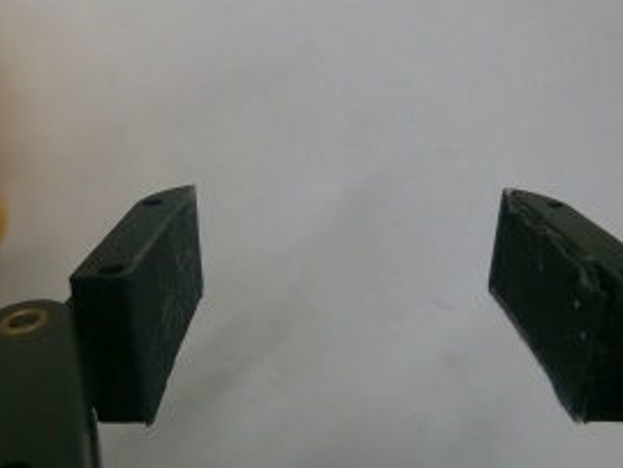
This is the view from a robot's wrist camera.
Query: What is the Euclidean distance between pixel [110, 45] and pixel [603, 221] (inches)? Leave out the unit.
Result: 7.3
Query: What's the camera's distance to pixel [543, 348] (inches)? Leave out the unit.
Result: 3.5
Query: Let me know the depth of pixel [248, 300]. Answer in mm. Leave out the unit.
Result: 146
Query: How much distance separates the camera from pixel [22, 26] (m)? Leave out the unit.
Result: 0.176
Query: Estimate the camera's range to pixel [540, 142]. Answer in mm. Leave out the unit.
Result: 189
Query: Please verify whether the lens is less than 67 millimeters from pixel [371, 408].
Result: No.
